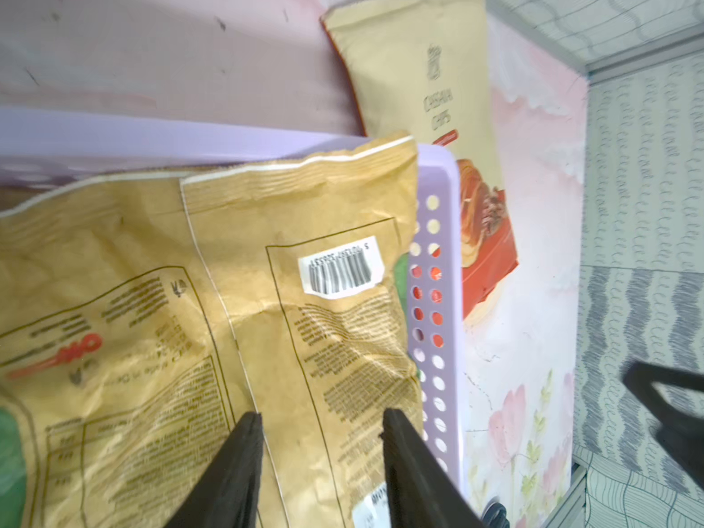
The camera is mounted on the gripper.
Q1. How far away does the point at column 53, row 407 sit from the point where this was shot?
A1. Approx. 0.089 metres

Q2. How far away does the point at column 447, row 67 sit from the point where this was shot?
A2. Approx. 0.291 metres

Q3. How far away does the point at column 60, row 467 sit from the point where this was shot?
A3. Approx. 0.094 metres

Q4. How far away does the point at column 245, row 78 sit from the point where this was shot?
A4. Approx. 0.188 metres

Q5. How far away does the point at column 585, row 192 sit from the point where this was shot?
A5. Approx. 0.650 metres

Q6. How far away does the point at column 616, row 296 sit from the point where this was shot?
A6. Approx. 0.626 metres

